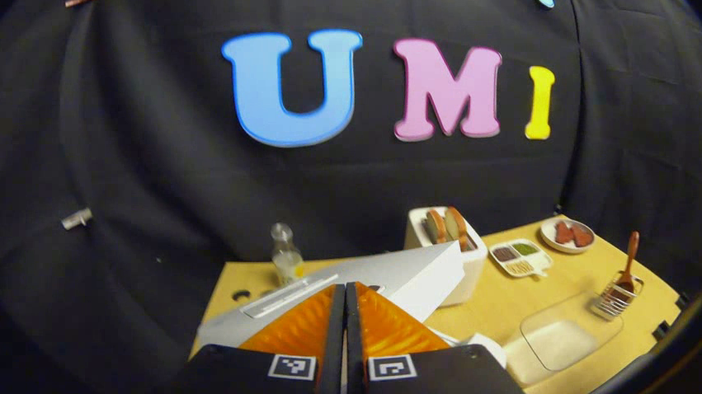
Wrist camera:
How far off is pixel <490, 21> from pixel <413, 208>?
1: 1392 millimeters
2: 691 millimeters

2

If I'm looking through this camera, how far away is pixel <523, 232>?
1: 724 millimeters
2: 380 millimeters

1

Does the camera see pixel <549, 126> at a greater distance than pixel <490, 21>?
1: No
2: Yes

2

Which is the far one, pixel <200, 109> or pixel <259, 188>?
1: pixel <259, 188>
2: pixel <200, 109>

1

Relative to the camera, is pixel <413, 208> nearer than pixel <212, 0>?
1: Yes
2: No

2

